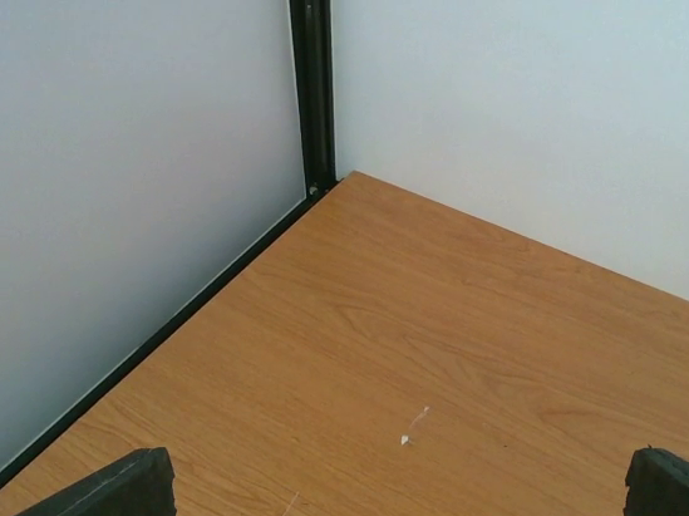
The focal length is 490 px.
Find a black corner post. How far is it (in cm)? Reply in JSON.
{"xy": [310, 21], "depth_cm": 48.6}
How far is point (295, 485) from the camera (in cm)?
35.0
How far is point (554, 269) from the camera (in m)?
0.522
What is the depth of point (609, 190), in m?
0.473
